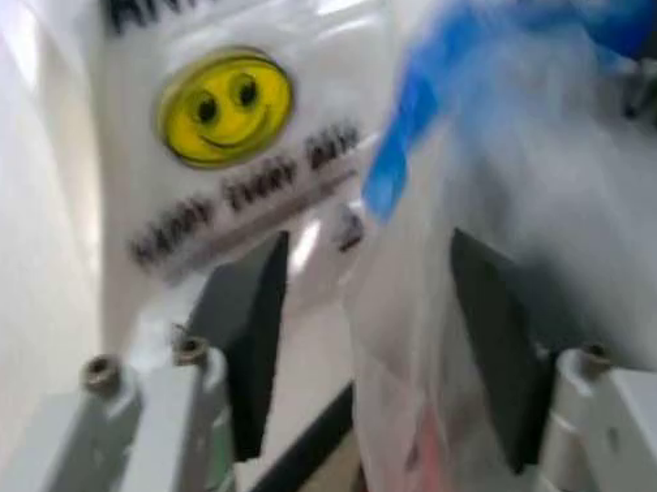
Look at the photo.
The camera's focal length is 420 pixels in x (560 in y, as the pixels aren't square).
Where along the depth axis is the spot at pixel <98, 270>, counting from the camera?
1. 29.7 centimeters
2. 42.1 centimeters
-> 1
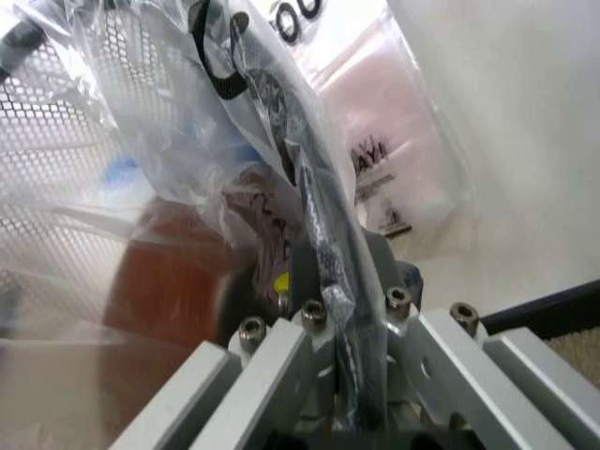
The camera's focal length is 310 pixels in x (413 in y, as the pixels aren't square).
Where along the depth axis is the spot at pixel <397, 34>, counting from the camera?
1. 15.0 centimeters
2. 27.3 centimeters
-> 2
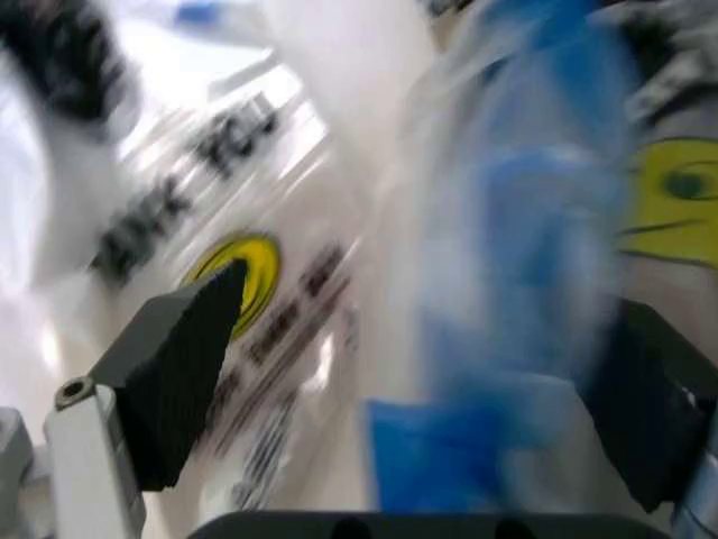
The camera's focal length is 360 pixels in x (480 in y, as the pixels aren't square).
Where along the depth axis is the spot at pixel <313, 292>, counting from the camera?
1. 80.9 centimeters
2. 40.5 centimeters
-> 2
